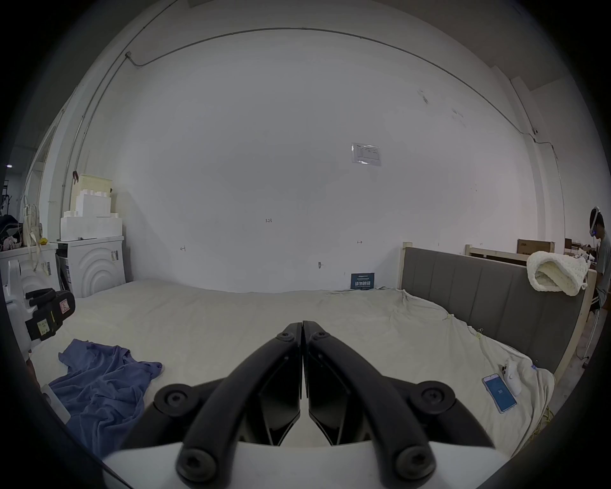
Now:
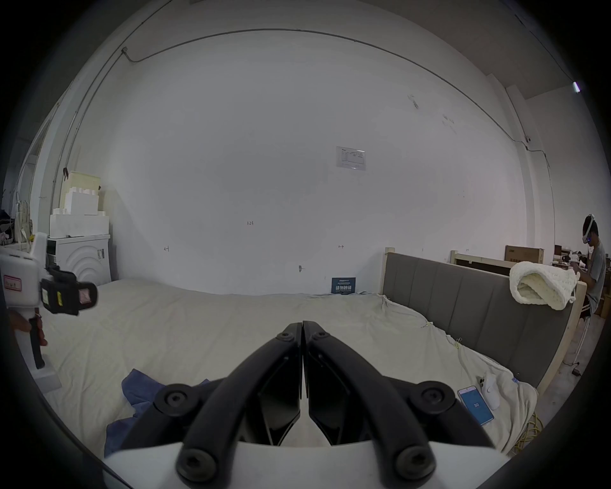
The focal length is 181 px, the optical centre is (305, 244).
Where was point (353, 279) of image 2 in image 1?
[372, 274]
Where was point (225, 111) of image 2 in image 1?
[238, 110]
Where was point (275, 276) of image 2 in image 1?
[294, 273]
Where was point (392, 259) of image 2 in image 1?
[411, 254]
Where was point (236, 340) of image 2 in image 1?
[263, 338]
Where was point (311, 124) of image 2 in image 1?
[325, 121]
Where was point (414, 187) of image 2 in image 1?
[428, 182]
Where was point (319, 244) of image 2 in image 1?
[338, 240]
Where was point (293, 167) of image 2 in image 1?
[310, 164]
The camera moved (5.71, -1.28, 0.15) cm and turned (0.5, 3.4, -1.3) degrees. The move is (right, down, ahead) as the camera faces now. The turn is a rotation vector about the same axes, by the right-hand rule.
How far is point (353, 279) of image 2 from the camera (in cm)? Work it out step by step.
Match in image 1: (372, 274)
Lens distortion: small
With the camera's turn undone = (372, 274) rotated by (-0.5, -3.4, 1.3) degrees = (359, 276)
Disparity in x = 359 − 353 = 6 px, too small to triangulate
Estimated depth ≈ 124.9 cm
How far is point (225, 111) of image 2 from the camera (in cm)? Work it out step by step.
Match in image 1: (238, 110)
Lens distortion: too large to triangulate
Estimated depth ≈ 104.1 cm
